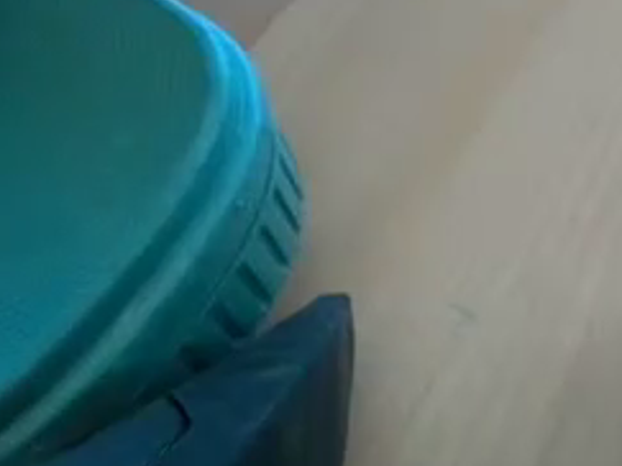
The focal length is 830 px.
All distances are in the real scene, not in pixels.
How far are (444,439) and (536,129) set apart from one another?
53 mm

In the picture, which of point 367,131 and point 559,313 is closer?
point 559,313

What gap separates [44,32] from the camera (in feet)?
0.37

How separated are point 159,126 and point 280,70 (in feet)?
0.17

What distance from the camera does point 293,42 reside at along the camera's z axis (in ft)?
0.50

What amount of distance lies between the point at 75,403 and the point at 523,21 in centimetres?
9.8

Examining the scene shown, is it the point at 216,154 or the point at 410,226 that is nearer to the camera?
the point at 216,154

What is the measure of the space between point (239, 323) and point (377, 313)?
0.073 feet

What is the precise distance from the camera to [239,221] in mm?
100

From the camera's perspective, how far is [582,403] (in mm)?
105

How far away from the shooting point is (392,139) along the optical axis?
13.5 cm

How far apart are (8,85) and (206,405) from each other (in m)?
0.06

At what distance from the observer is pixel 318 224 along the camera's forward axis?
0.13m

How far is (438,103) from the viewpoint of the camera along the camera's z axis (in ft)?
0.45

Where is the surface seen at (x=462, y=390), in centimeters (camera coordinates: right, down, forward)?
(2.0, 2.1, 11.0)

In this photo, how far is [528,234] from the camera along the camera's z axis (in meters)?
0.12

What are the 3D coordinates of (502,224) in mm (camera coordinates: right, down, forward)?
(29, -1, 122)

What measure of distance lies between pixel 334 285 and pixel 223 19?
0.06m

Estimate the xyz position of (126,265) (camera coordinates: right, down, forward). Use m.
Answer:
(-0.019, 0.003, 0.091)

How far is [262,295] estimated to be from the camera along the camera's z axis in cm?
11.0
